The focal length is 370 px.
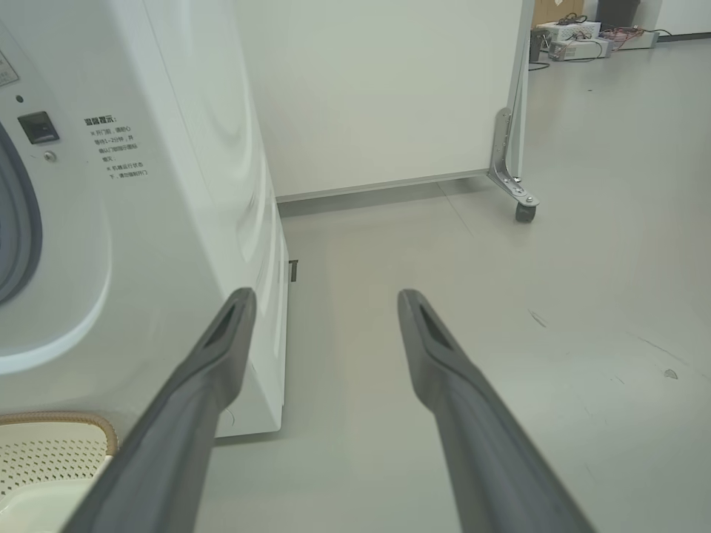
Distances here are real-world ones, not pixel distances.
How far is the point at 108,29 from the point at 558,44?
2.633 m

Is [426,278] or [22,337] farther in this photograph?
[426,278]

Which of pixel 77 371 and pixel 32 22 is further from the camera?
pixel 77 371

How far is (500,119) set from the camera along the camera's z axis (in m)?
0.922

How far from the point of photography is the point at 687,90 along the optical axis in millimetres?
1565

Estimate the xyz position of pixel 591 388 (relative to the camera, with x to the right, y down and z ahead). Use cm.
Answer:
(34.0, 17.7, 56.7)

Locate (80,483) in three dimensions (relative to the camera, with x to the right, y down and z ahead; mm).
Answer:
(-371, 295, 447)

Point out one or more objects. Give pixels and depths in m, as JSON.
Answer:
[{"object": "washer", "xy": [172, 223], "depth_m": 0.270}, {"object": "caster", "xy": [523, 212], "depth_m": 0.899}, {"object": "white panel", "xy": [386, 89], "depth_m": 0.820}]

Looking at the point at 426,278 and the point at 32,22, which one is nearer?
the point at 32,22

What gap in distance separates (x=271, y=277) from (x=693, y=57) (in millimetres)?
2610

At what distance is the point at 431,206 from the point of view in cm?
99.2

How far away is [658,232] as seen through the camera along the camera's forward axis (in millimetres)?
844

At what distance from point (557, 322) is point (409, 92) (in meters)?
0.560

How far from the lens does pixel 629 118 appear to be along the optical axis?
1.358 meters

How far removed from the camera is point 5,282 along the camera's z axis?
29.5cm

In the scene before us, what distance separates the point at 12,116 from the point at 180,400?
11.22 inches

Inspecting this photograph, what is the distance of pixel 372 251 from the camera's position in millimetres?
854

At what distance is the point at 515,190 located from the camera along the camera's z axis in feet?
3.044
